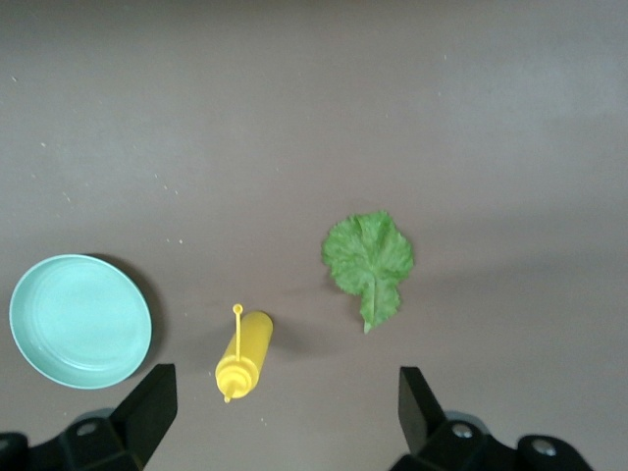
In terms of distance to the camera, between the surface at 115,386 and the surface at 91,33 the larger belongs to the surface at 115,386.
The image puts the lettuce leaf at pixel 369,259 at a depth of 51.5 cm.
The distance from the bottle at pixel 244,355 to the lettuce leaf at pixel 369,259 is 20.6 cm.
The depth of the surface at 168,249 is 53.3 cm.
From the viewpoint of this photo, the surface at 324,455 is 58.5 cm away.
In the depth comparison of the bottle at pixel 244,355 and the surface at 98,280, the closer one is the bottle at pixel 244,355.
